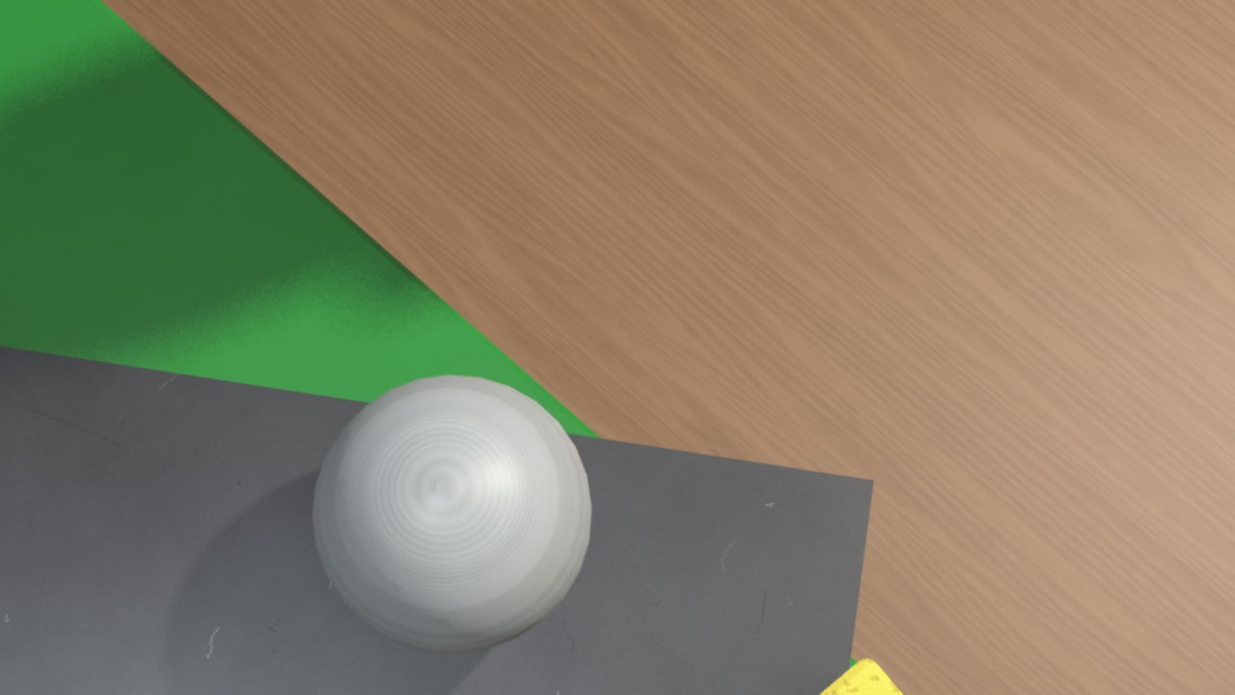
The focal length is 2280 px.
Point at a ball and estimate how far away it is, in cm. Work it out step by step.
Location: (452, 514)
Opposite edges: (354, 612), (551, 416)
Size in the image = sqrt((551 - 354)^2 + (612 - 416)^2) = 278 px
Physical size ≈ 6.5 cm
Depth = focal length * physical size / size in the image = 2280 * 6.5 / 278 = 53.3 cm
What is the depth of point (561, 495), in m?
0.53
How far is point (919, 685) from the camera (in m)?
1.22
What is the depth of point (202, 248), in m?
0.60
